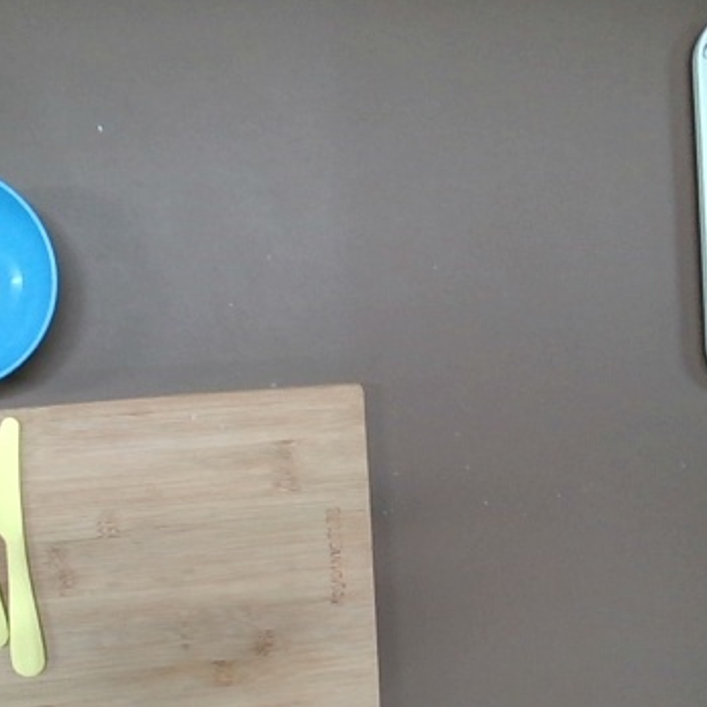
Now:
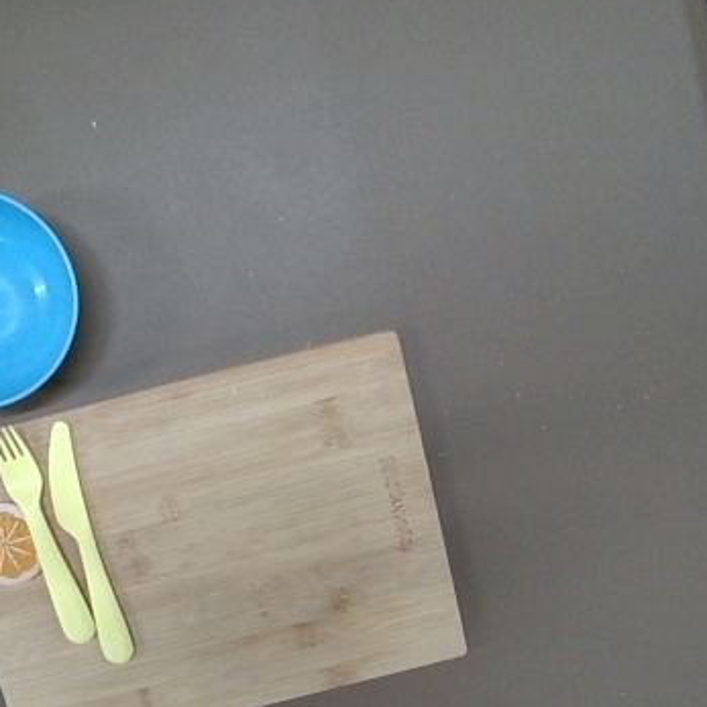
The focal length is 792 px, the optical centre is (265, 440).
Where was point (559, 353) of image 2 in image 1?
[511, 434]
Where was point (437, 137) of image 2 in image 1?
[430, 208]
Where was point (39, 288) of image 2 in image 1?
[16, 279]
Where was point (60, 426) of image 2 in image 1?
[10, 422]
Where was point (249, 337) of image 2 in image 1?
[217, 366]
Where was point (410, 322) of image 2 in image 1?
[377, 380]
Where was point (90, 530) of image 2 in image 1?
[22, 534]
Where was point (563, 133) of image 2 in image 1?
[546, 228]
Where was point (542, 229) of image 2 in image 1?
[514, 314]
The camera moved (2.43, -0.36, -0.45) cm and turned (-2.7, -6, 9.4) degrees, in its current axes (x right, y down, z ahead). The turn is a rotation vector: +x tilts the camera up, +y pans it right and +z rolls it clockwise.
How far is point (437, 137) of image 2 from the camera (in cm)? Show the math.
In image 1: (430, 208)
Lens distortion: small
With the camera's turn undone = (430, 208) rotated by (2.7, 6, -9.4) degrees = (476, 128)
Parallax in x = 476 - 437 = 39 px
Pixels from centre = 476 - 265 = 211 px
Depth = (focal length × move right - pixels from centre × move ahead) / parallax = (792 × 2.43 - 211 × (-0.45)) / 39 = (1924.56 - (-94.95)) / 39 = 2019.51 / 39 = 51.8 cm
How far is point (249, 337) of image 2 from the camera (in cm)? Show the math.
In image 1: (217, 366)
Lens distortion: small
With the camera's turn undone = (217, 366) rotated by (2.7, 6, -9.4) degrees = (285, 331)
Parallax in x = 285 - 249 = 36 px
Pixels from centre = 285 - 265 = 20 px
Depth = (focal length × move right - pixels from centre × move ahead) / parallax = (792 × 2.43 - 20 × (-0.45)) / 36 = (1924.56 - (-9)) / 36 = 1933.56 / 36 = 53.7 cm
